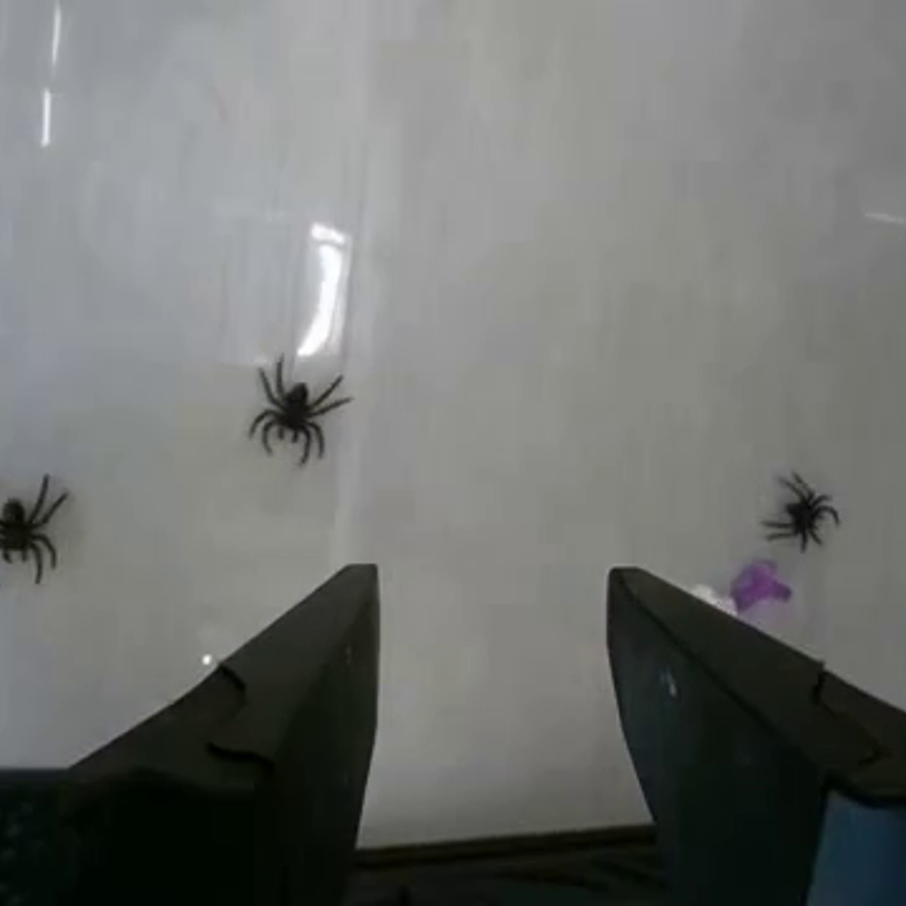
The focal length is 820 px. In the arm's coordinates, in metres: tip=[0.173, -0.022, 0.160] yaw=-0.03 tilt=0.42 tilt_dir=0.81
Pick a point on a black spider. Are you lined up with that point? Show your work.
Black spider: pixel (295, 411)
Spot straight below the gripper: (311, 498)
Gap right in the image ≈ -0.005 m
Gap up in the image ≈ 0.029 m
Image right, in the arm's axes = (cos(yaw), sin(yaw)) = (cos(-0.03), sin(-0.03)) = (1.000, -0.030)
Image up, in the arm's axes = (-sin(yaw), cos(yaw)) = (0.030, 1.000)
Move = gap right * image right + gap up * image up = -0.005 * (1.000, -0.030) + 0.029 * (0.030, 1.000) = (-0.004, 0.029) m
New position = tip + move = (0.173, -0.022) + (-0.004, 0.029) = (0.169, 0.007) m
Length of the move = sqrt((-0.004)^2 + 0.029^2) = 0.029 m
Lined up (within 0.02 m)? 0.029 >= 0.02, so no
